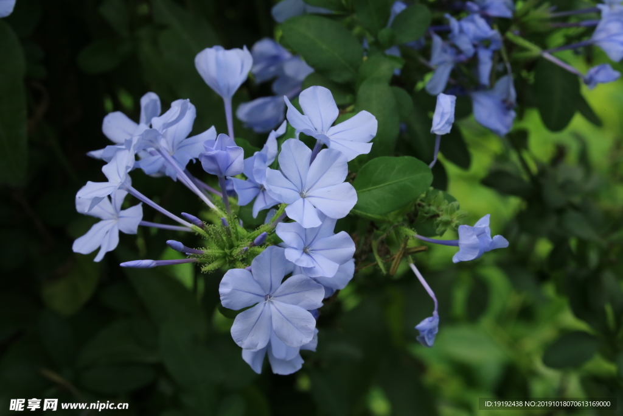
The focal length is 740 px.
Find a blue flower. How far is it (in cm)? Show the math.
Location: (271, 302)
Edge pixels: (226, 273), (313, 331)
Size in pixels = sqrt((313 - 226)**2 + (331 - 273)**2) = 105 px
Real size ~ 3.0 cm
Depth = focal length * real size / size in pixels = 740 * 3.0 / 105 = 21.1 cm
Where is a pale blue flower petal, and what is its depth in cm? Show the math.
Location: (300, 292)
Edge pixels: (275, 290), (323, 295)
Size in pixels = sqrt((323 - 275)**2 + (295 - 290)**2) = 48 px
Real size ~ 1.4 cm
Depth = focal length * real size / size in pixels = 740 * 1.4 / 48 = 21.6 cm
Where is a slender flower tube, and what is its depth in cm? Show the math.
Location: (429, 321)
Edge pixels: (414, 264), (431, 346)
Size in pixels = sqrt((431 - 414)**2 + (346 - 264)**2) = 84 px
Real size ~ 2.6 cm
Depth = focal length * real size / size in pixels = 740 * 2.6 / 84 = 22.9 cm
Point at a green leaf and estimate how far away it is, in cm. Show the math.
Location: (325, 46)
Edge pixels: (286, 20), (358, 69)
Size in pixels = sqrt((358 - 286)**2 + (69 - 20)**2) = 87 px
Real size ~ 3.2 cm
Depth = focal length * real size / size in pixels = 740 * 3.2 / 87 = 27.2 cm
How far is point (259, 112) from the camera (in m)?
0.30
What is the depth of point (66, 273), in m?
0.36
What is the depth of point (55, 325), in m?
0.34
